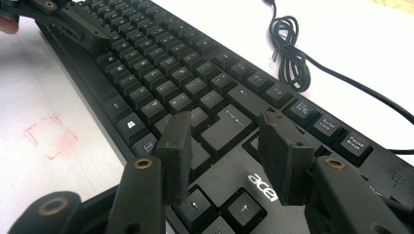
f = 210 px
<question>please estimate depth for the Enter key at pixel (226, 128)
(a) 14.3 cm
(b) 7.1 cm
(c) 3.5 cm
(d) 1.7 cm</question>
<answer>(a)</answer>
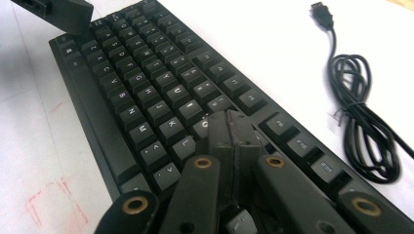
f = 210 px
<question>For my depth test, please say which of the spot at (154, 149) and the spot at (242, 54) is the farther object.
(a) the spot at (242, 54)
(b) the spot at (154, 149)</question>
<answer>(a)</answer>
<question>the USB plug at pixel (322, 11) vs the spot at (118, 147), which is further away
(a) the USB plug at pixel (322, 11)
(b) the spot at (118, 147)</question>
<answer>(a)</answer>
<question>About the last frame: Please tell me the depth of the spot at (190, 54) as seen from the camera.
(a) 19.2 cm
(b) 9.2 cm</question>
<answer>(a)</answer>
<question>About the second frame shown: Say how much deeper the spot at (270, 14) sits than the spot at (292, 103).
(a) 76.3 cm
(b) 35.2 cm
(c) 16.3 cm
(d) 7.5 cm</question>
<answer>(d)</answer>
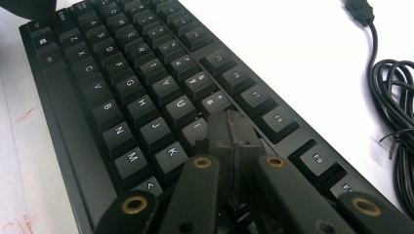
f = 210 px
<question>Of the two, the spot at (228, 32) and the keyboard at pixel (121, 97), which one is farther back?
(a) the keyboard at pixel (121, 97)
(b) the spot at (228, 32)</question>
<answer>(b)</answer>
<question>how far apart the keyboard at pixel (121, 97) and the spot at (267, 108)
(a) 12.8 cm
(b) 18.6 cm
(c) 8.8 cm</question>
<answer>(c)</answer>
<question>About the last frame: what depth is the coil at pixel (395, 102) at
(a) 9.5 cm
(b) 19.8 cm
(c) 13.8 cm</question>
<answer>(c)</answer>
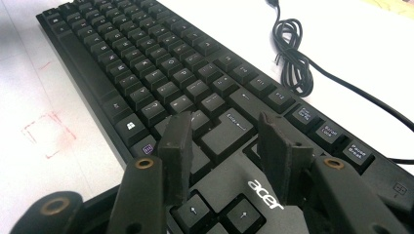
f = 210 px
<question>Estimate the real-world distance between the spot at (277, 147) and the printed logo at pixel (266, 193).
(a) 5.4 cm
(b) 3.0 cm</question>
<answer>(a)</answer>
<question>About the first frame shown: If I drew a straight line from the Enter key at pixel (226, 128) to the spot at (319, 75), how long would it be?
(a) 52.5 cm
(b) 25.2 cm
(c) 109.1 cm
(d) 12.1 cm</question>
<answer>(d)</answer>
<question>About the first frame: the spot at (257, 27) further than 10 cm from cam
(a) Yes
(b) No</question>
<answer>(a)</answer>
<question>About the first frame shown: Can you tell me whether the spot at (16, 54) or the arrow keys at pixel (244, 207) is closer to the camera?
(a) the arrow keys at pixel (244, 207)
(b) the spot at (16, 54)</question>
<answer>(a)</answer>
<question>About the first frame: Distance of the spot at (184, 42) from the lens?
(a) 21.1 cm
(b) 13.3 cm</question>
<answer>(a)</answer>
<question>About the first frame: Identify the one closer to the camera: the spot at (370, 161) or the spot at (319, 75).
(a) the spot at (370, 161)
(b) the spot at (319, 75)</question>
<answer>(a)</answer>
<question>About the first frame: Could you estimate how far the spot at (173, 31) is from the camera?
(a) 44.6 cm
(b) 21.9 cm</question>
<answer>(b)</answer>
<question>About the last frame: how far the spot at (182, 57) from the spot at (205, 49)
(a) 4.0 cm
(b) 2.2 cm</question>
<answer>(b)</answer>
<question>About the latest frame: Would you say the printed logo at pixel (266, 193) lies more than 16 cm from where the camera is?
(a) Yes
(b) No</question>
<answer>(b)</answer>
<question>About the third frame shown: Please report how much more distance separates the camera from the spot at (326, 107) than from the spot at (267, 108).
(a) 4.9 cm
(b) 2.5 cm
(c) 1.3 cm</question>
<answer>(b)</answer>
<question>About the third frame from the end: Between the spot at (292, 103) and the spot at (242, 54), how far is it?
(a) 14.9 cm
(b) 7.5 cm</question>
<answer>(b)</answer>
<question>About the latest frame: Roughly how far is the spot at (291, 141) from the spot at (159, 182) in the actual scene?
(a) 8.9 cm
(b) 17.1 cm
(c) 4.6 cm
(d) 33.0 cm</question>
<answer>(c)</answer>
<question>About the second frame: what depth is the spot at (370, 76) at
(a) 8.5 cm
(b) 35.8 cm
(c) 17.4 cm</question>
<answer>(c)</answer>
